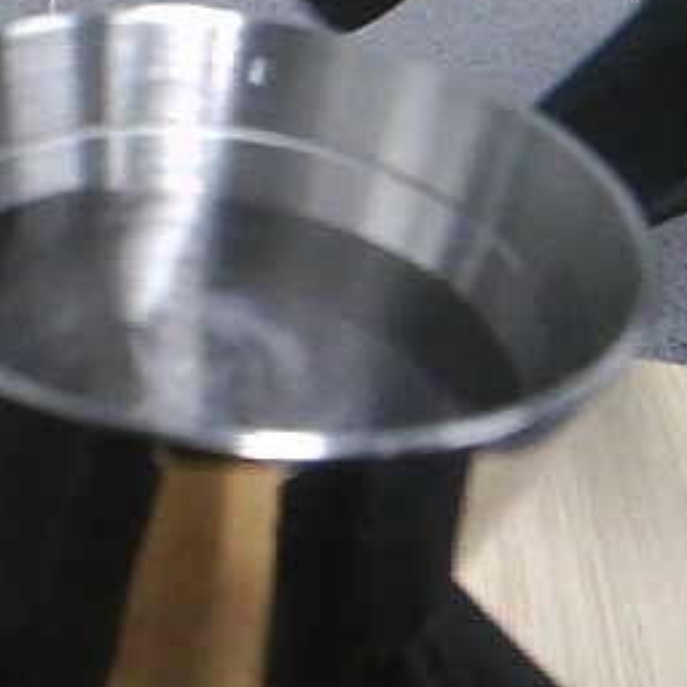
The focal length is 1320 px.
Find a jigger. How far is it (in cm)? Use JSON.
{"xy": [207, 277], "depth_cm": 10.0}
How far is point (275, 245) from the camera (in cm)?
10.0
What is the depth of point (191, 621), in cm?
6.9
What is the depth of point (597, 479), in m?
0.267
